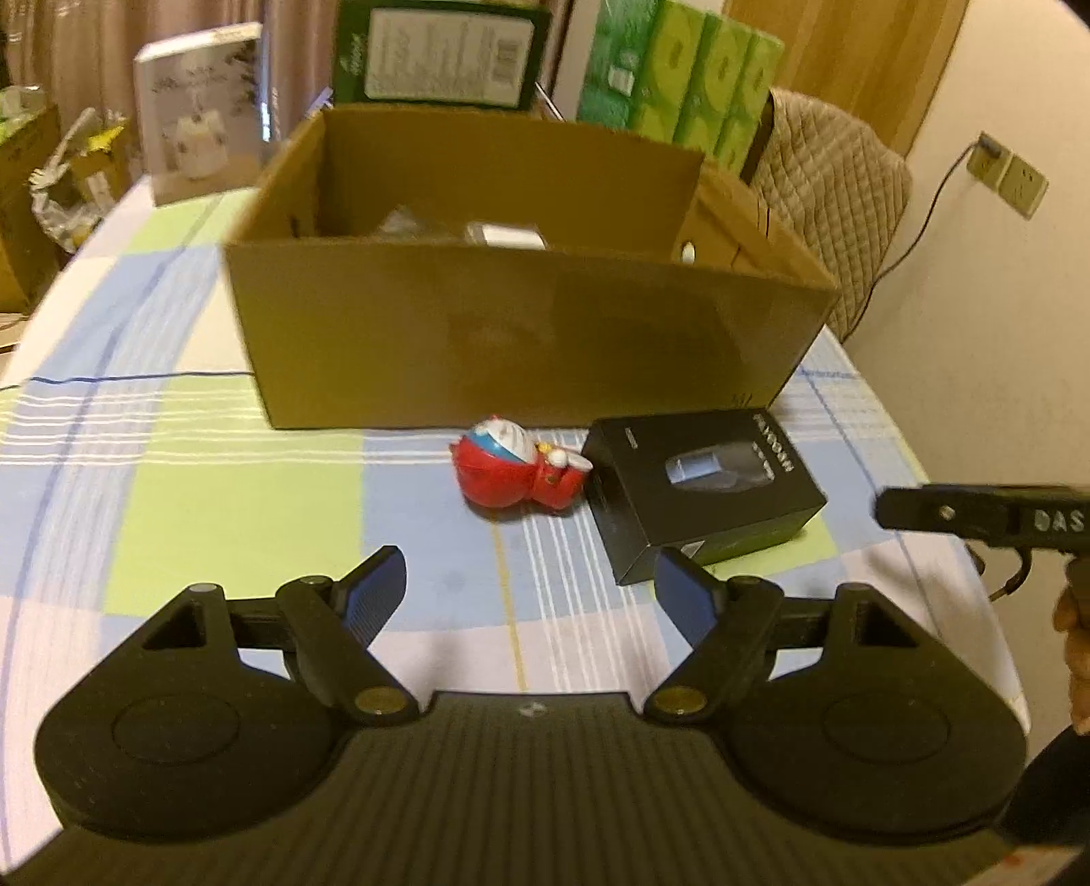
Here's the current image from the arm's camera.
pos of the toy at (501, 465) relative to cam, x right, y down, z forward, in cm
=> -1.5, 1.6, 24.2
